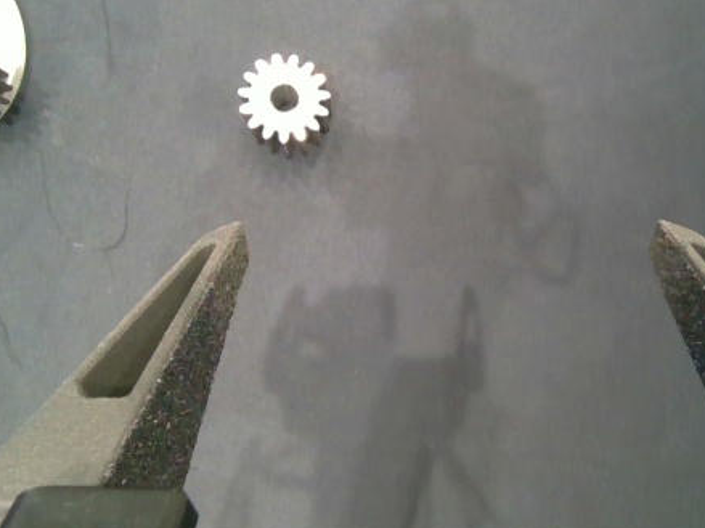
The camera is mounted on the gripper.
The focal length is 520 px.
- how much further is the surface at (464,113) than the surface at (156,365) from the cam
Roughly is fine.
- roughly 9 inches
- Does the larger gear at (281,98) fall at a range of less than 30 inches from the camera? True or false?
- true
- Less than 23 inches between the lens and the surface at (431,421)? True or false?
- true
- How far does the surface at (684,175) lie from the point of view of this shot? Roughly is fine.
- roughly 13 inches
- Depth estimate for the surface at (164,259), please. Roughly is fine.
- roughly 13 inches
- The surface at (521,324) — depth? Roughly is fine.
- roughly 13 inches
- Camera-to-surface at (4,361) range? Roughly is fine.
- roughly 12 inches
